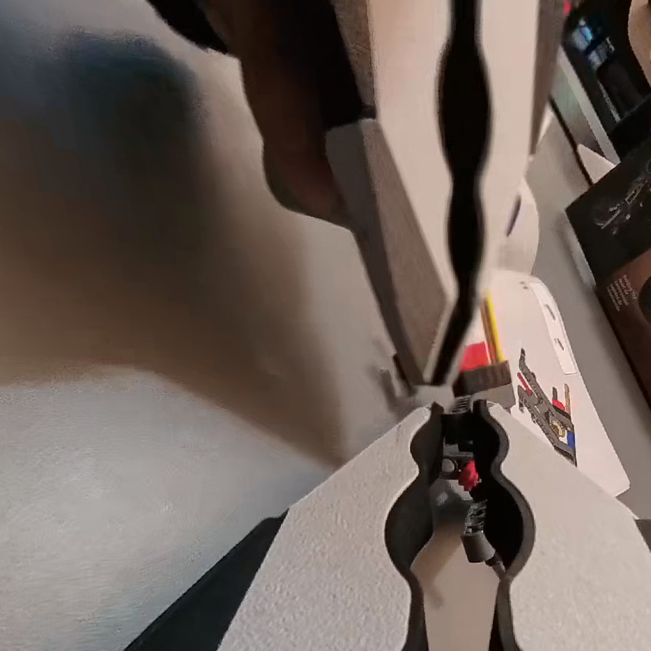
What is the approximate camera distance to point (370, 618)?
6.9 cm

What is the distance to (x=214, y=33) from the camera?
0.678 feet

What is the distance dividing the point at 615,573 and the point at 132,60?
0.673 feet

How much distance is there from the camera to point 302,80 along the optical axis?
13.9 cm

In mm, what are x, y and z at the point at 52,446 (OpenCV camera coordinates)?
(-54, 27, 128)

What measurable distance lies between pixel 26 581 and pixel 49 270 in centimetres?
7.2

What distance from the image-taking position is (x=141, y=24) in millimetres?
228

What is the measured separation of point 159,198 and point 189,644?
139mm

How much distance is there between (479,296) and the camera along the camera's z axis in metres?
0.147

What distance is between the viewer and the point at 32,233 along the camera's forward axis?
0.513 feet

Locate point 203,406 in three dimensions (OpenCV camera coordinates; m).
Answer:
(-0.030, 0.022, 0.153)

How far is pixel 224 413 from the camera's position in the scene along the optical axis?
15.5cm

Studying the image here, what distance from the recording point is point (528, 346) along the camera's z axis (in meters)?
0.273

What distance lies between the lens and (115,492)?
5.06 inches

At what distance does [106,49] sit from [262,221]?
61 millimetres

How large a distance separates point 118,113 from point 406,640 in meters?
0.175

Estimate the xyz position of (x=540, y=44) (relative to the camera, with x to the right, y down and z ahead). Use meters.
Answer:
(0.058, -0.072, 0.160)
